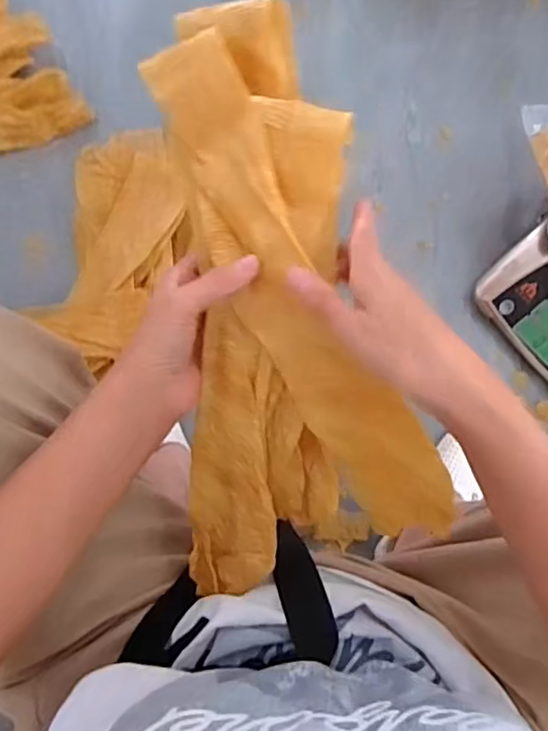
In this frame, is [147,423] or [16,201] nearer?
[147,423]

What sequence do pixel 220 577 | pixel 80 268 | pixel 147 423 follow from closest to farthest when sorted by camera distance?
pixel 147 423, pixel 220 577, pixel 80 268

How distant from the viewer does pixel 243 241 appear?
14.95 inches

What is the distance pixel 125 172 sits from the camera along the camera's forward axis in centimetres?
78.1

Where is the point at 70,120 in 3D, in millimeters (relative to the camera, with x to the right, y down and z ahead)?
(-270, -325, 808)

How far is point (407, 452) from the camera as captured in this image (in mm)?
380

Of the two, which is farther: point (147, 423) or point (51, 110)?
point (51, 110)

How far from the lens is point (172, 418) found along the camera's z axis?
385 mm

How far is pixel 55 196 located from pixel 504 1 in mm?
695

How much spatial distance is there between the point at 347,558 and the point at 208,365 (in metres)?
0.214

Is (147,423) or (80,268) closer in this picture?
(147,423)

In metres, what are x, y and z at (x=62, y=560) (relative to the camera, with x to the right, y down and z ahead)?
(-0.123, 0.114, 0.344)

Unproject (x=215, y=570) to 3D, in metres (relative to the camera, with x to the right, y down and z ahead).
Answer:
(-0.042, 0.149, 0.423)

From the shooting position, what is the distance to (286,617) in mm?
389

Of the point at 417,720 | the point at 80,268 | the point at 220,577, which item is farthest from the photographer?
the point at 80,268

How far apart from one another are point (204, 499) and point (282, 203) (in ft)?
0.678

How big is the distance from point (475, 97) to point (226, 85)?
2.008 feet

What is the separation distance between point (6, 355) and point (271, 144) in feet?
0.721

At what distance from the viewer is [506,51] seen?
85.7 cm

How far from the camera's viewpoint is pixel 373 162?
83.2 centimetres

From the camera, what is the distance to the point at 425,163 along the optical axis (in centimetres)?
83.6

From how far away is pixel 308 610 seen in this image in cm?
39.2

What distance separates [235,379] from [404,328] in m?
0.126
